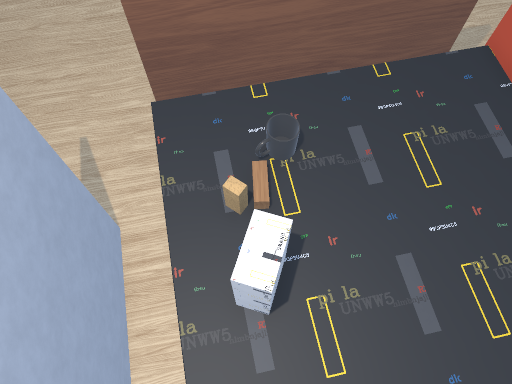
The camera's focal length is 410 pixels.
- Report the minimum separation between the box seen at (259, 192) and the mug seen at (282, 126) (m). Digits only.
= 0.016
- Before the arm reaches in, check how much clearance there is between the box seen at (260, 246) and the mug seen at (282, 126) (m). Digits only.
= 0.224
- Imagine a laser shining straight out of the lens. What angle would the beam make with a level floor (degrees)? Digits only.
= 64
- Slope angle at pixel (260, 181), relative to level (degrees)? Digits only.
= 0
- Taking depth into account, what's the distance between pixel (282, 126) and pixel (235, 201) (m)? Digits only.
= 0.249
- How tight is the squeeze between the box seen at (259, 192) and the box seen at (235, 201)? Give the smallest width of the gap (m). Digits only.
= 0.014
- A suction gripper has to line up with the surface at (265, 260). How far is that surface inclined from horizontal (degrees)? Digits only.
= 0
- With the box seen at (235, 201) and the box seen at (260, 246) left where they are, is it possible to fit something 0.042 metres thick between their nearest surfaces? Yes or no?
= yes
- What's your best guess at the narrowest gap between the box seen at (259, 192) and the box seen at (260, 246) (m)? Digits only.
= 0.097
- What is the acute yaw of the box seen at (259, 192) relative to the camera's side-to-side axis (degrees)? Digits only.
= 87
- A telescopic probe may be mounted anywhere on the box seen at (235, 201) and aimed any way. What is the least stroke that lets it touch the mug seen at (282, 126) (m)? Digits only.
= 0.107
